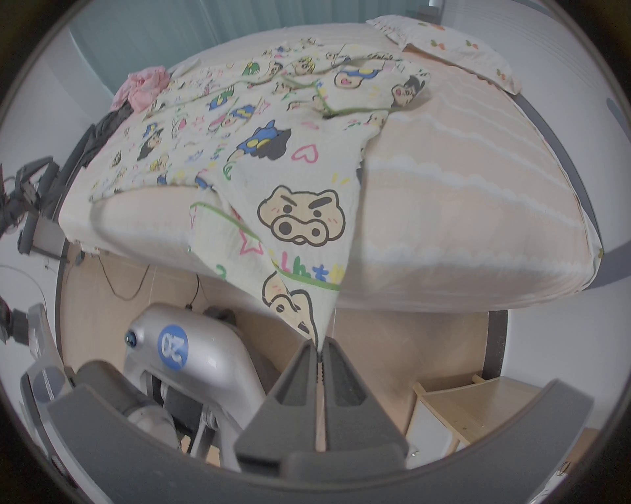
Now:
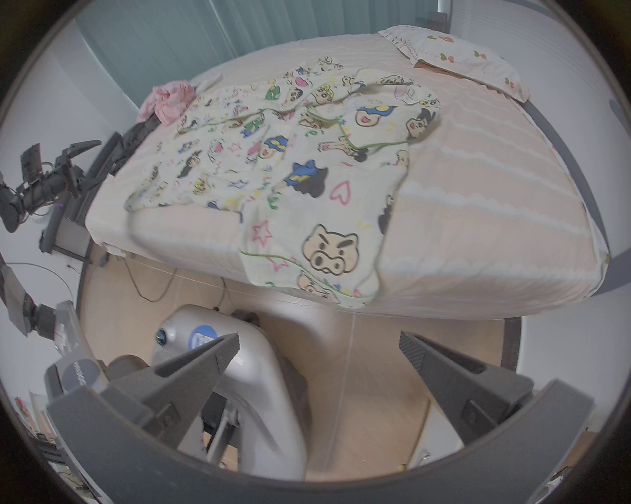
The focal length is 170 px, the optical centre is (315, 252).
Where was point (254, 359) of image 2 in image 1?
[227, 360]
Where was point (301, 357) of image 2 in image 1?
[280, 355]
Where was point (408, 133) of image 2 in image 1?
[393, 100]
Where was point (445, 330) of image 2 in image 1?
[429, 323]
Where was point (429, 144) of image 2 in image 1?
[420, 118]
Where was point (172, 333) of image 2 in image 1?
[141, 335]
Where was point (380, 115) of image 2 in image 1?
[363, 78]
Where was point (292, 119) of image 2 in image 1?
[265, 88]
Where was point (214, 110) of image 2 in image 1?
[185, 91]
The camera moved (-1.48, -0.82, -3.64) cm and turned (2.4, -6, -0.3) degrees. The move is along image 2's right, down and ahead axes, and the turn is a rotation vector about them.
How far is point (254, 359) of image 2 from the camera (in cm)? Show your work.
Match in image 1: (227, 360)
Lens distortion: too large to triangulate
Estimated depth ≈ 30.9 cm
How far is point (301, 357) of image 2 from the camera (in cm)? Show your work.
Match in image 1: (280, 355)
Lens distortion: too large to triangulate
Estimated depth ≈ 50.4 cm
